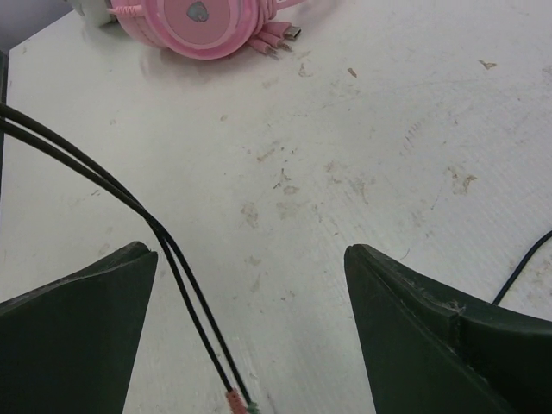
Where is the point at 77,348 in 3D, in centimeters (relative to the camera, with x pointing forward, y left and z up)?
(8.4, 4.6, -3.3)

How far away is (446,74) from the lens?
0.881 feet

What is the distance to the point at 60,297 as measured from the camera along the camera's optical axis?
0.282 ft

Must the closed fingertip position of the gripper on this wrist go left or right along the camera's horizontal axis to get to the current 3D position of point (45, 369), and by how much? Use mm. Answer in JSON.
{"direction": "left", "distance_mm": 34}

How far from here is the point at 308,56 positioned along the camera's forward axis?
321mm

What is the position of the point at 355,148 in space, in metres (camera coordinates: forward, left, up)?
(0.262, -0.055, 0.040)

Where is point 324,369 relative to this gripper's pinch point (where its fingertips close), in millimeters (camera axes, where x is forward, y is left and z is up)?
(51, -37, -68)

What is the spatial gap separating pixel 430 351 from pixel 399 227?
15.0 cm

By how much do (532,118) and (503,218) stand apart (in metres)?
0.072

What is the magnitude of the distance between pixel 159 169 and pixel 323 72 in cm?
15.7

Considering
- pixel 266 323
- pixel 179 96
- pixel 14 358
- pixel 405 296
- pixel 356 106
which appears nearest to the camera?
pixel 14 358

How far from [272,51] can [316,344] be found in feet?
0.830

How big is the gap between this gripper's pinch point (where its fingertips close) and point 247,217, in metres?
0.113

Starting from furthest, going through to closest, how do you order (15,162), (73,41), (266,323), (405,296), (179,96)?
(73,41)
(15,162)
(179,96)
(266,323)
(405,296)

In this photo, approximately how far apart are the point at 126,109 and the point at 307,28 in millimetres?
191

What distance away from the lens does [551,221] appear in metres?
0.203

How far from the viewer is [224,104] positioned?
32.4cm

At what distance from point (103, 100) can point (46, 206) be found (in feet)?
0.419

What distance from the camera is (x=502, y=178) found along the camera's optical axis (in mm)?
222

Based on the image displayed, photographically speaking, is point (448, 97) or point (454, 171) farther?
point (448, 97)

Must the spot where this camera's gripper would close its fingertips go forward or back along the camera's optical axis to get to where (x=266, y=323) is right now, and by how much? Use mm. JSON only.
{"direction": "forward", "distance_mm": 71}

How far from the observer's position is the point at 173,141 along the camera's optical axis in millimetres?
321

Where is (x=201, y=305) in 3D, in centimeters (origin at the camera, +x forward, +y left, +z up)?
(23.9, 4.8, -6.3)

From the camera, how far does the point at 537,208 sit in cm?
20.8

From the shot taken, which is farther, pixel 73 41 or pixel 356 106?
pixel 73 41

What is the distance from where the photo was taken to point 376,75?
0.288m

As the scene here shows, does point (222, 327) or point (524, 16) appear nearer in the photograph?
point (222, 327)
